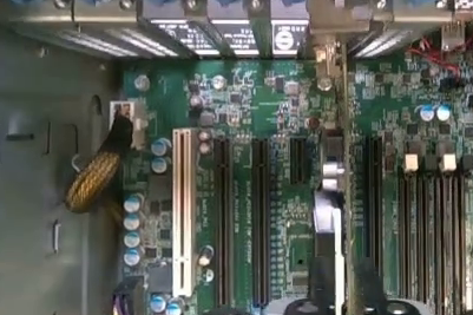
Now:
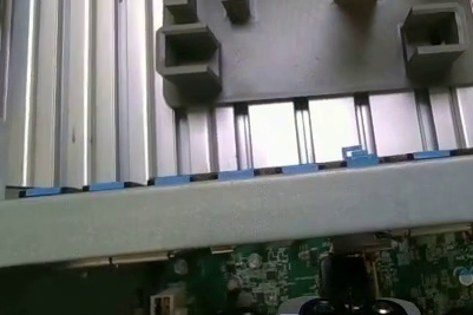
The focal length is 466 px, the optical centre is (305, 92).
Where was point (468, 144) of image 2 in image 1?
out of view
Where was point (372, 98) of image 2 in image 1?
out of view
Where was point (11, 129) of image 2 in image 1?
out of view
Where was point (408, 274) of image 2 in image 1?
[371, 108]
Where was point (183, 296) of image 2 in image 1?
[143, 110]
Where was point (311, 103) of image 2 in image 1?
out of view
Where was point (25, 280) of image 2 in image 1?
out of view
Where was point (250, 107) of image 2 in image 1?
out of view
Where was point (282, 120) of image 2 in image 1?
out of view
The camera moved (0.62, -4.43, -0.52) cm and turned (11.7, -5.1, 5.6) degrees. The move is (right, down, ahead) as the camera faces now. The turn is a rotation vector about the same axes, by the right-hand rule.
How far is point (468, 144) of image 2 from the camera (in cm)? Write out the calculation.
Same point in image 1: out of view, so can't triangulate
Depth ≈ 29.5 cm
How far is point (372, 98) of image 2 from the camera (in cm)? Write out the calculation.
Same point in image 1: out of view, so can't triangulate
Depth ≈ 30.4 cm
